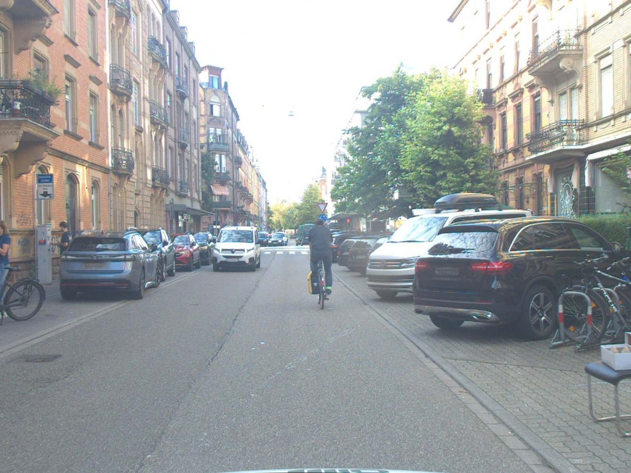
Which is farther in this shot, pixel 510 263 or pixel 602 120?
pixel 602 120

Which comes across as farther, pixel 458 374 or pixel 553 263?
pixel 553 263

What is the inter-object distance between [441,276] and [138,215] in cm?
2774

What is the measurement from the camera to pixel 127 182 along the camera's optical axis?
30902 mm

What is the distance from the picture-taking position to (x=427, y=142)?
3299 centimetres

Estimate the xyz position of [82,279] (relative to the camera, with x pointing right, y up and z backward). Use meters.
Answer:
(-5.07, -0.90, -13.80)

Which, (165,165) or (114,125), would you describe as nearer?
(114,125)

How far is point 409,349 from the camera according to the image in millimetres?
8465

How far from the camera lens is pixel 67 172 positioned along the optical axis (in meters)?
22.8

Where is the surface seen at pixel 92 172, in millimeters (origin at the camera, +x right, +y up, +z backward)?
(-9043, 2474, -25610)

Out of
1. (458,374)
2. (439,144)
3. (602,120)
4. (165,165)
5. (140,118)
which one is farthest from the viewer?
(165,165)

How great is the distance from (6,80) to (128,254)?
25.1 feet

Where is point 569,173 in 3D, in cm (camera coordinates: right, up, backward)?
(1126, 267, -2839)

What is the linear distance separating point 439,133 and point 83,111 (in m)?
16.3

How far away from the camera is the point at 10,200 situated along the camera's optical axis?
58.8 ft

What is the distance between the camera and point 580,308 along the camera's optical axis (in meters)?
8.28

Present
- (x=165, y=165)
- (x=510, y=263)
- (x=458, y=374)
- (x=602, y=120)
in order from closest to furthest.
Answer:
(x=458, y=374)
(x=510, y=263)
(x=602, y=120)
(x=165, y=165)

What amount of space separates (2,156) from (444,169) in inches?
882

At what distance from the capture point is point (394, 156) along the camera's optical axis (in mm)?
39227

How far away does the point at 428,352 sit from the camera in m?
8.34

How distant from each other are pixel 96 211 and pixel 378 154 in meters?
19.0

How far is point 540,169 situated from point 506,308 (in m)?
24.1

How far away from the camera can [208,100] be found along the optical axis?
258 ft
